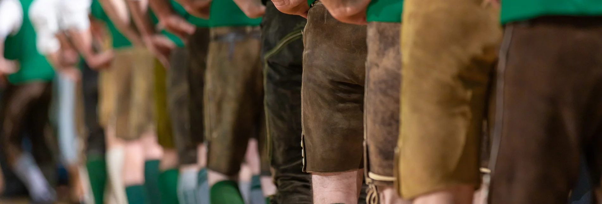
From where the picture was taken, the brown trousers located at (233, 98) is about 3.486 m away.
